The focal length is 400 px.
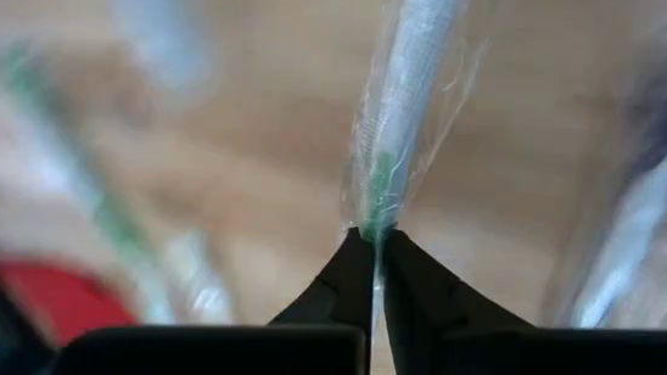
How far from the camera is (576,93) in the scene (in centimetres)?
8.8

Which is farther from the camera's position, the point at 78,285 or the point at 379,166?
the point at 78,285

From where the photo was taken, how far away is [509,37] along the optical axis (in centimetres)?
8.8

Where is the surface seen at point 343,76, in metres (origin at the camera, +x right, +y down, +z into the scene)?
(0.003, -0.032, 0.112)

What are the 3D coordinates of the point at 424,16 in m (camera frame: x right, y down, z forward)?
(0.022, -0.041, 0.093)

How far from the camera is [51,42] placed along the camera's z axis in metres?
0.16

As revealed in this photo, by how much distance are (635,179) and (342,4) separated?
3.31 inches

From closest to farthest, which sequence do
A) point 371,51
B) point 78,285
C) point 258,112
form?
1. point 371,51
2. point 258,112
3. point 78,285

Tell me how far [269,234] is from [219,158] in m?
0.04

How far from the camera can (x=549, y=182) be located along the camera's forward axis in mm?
103

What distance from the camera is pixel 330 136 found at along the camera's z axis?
0.415ft

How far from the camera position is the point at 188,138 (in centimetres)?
15.7

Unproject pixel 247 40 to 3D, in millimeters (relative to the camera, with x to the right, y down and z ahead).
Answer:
(-26, -44, 119)

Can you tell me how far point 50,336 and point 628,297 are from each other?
0.57 m

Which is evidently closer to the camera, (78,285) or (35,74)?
(35,74)

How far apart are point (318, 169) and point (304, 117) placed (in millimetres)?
20

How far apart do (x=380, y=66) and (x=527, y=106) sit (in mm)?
39

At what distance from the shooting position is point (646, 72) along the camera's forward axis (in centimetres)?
8.0

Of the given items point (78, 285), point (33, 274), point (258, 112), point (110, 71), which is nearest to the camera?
point (258, 112)

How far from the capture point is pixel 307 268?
0.17m

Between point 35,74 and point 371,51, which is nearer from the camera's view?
point 371,51

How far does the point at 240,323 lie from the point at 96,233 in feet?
0.36

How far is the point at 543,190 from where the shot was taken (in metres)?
0.11
